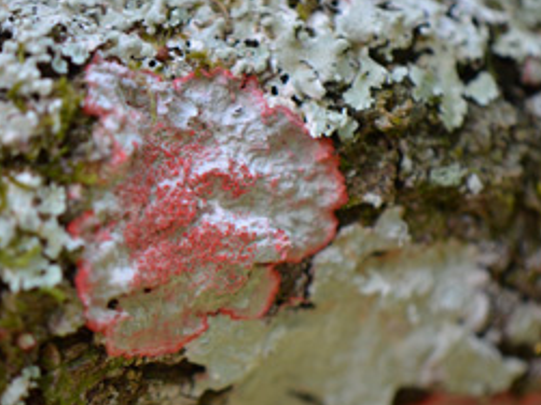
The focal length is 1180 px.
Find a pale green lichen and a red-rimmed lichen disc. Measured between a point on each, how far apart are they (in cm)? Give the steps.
Pale green lichen: at (363, 334), depth ≈ 16.9 cm
Red-rimmed lichen disc: at (195, 205), depth ≈ 14.4 cm
Offset across the image ≈ 3.0 cm
Depth offset = 16.9 - 14.4 = 2.5 cm
Distance = sqrt(offset across the image^2 + depth offset^2) = sqrt(3.0^2 + 2.5^2) = 3.9 cm
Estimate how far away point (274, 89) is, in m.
0.149
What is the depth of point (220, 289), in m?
0.148
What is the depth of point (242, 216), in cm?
14.7
